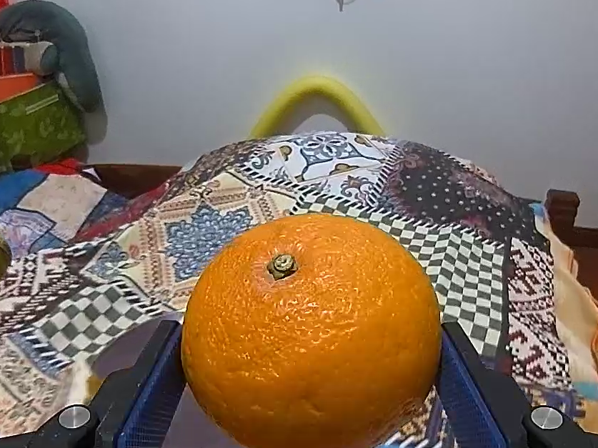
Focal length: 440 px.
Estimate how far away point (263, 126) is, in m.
1.512
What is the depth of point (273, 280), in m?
0.096
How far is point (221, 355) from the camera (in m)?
0.090
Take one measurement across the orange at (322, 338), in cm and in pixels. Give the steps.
True size ≈ 6.0 cm
Endpoints: (182, 338), (439, 338)
Size in pixels = 439 - 182 = 257 px
